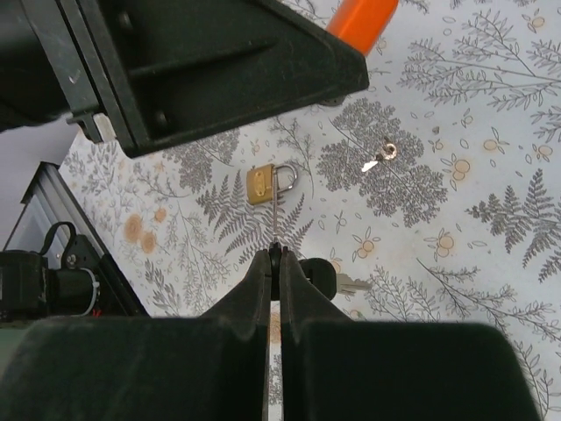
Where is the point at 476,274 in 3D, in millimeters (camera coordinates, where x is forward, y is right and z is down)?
(246, 141, 44)

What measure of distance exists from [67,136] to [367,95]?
57.9 cm

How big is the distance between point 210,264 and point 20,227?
50.9 cm

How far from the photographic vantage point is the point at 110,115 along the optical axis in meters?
0.10

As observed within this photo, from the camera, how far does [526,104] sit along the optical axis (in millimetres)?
248

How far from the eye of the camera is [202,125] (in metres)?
0.12

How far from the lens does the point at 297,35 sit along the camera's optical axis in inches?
4.50

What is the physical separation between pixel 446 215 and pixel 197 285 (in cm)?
26.5

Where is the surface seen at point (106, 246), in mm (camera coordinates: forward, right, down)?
(491, -250, 45)

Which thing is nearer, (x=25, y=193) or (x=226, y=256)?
(x=226, y=256)

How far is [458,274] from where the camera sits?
252 mm

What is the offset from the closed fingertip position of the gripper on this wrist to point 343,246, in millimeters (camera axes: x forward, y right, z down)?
(154, 56, 9)

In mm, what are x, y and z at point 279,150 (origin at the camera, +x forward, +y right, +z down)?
(359, -2, -66)

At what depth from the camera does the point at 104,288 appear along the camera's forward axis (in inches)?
18.41

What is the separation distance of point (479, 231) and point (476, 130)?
0.256 ft

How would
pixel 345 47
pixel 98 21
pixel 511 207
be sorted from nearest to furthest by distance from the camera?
pixel 98 21, pixel 345 47, pixel 511 207

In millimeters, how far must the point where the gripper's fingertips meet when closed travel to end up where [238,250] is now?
220

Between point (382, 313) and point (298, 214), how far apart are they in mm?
117

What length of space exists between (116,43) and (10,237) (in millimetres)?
762

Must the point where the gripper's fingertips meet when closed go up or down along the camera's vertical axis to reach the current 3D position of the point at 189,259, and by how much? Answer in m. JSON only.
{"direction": "down", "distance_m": 0.033}

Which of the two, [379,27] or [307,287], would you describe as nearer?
[307,287]

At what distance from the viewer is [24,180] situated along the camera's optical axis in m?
0.63

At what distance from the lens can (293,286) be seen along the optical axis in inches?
4.01

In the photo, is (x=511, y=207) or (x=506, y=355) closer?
(x=506, y=355)

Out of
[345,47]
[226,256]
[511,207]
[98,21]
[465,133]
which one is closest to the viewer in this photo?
[98,21]

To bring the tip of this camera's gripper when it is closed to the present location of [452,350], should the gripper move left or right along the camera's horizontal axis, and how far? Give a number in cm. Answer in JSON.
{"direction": "right", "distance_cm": 1.8}

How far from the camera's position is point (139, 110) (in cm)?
10.4
